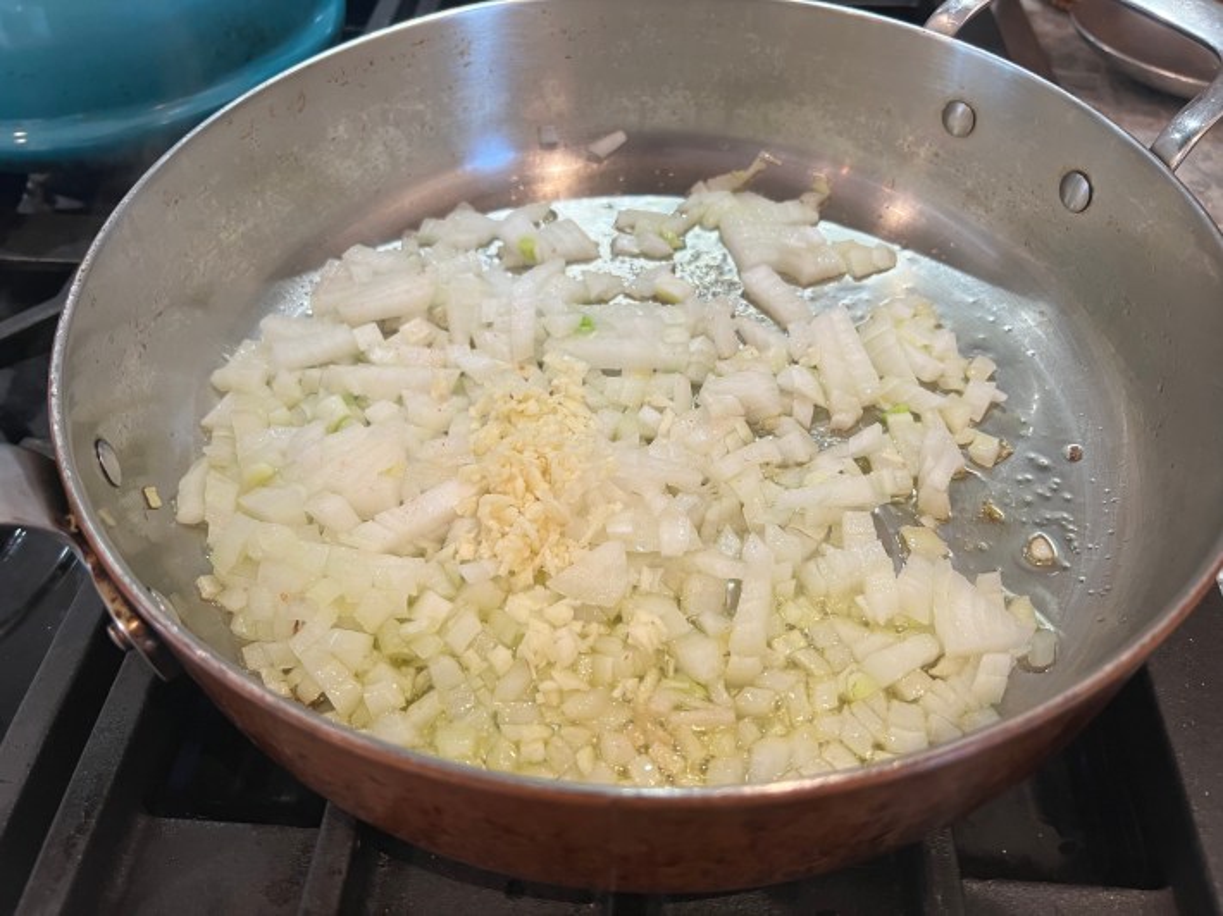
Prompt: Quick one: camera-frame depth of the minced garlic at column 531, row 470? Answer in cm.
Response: 36.9 centimetres

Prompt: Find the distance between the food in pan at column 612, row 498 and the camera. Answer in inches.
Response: 14.8 inches

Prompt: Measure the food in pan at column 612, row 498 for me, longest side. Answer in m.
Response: 0.214 metres

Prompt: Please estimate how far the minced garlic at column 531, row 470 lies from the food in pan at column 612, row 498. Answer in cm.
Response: 2.2 centimetres

